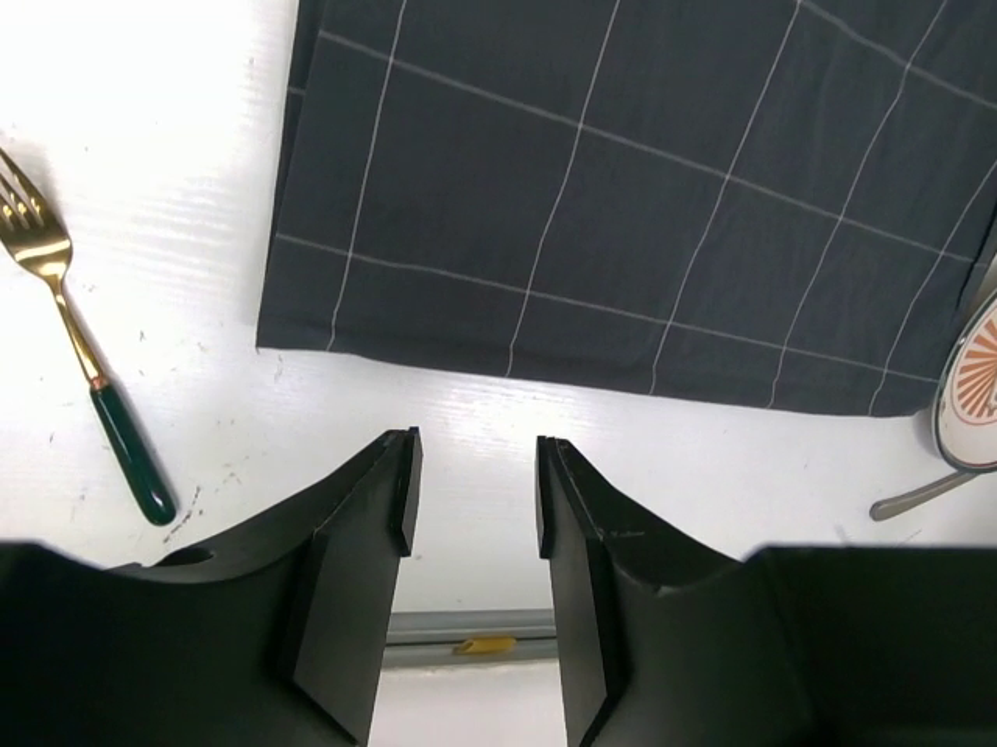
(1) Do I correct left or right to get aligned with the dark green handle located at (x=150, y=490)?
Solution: left
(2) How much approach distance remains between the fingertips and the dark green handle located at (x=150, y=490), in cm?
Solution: 6.9
